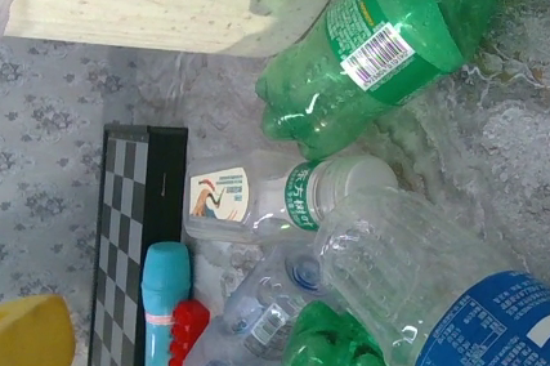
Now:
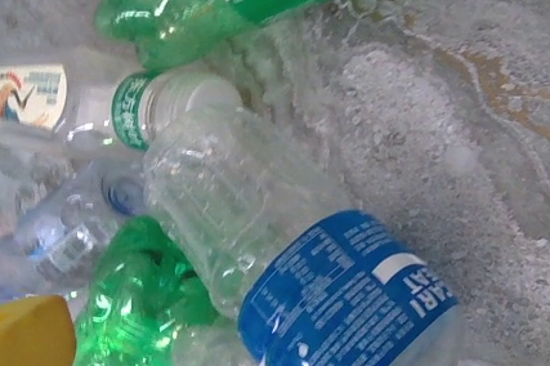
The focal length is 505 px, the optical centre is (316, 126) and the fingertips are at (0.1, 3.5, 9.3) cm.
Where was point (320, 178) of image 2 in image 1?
[470, 243]
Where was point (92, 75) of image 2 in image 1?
[266, 171]
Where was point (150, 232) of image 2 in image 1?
[322, 316]
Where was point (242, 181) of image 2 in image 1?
[396, 258]
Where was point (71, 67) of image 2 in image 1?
[250, 167]
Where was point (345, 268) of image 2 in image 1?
[499, 334]
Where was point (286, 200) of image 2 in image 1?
[437, 271]
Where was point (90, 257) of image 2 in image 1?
[285, 330]
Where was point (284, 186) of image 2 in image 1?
[433, 258]
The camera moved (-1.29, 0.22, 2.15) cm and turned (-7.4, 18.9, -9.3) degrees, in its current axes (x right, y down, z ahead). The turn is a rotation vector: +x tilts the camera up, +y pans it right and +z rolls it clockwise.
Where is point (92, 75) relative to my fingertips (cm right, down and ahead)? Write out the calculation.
Same point in image 1: (266, 171)
Lens distortion: small
Without the rotation = (266, 171) rotated by (7.4, -18.9, 9.3) degrees = (84, 83)
Shift in x = 84 - 92 = -8 px, too small to triangulate
Estimated depth ≈ 24.1 cm
Right of the camera = (x - centre x) · depth / focal length = (92 - 316) · 24.1 / 505 = -10.7 cm
Down from the camera = (y - centre y) · depth / focal length = (75 - 126) · 24.1 / 505 = -2.4 cm
From the fingertips = (right, down, depth) - fingertips = (-10.7, -2.4, 24.1) - (0.1, 3.5, 9.3) = (-10.8, -5.9, 14.8) cm
Would closing now pinch that exact spot? no
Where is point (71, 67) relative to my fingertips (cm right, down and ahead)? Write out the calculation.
Same point in image 1: (250, 167)
Lens distortion: small
Without the rotation = (250, 167) rotated by (7.4, -18.9, 9.3) degrees = (66, 75)
Shift in y = 75 - 67 = 8 px, too small to triangulate
Estimated depth ≈ 24.2 cm
Right of the camera = (x - centre x) · depth / focal length = (71 - 316) · 24.2 / 505 = -11.7 cm
Down from the camera = (y - centre y) · depth / focal length = (67 - 126) · 24.2 / 505 = -2.8 cm
From the fingertips = (right, down, depth) - fingertips = (-11.7, -2.8, 24.2) - (0.1, 3.5, 9.3) = (-11.8, -6.3, 14.9) cm
Would closing now pinch that exact spot? no
